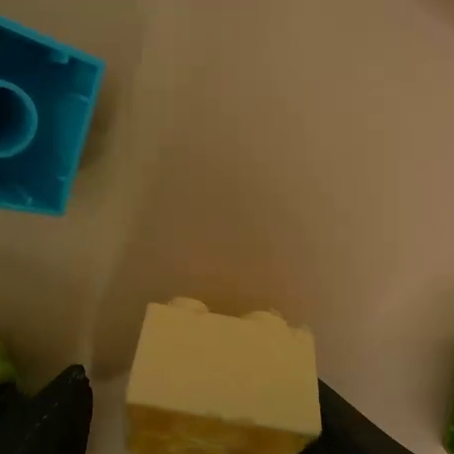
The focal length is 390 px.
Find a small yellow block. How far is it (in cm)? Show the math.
Location: (221, 402)
Opposite edges: (130, 378), (319, 410)
Apparent span = sqrt((319 - 130)^2 + (410 - 378)^2) = 192 px
Real span ≈ 3.3 cm
Depth = focal length * real span / apparent span = 390 * 3.3 / 192 = 6.7 cm
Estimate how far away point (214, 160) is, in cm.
8.9
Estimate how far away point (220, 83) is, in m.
0.085
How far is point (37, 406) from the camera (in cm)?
7.0
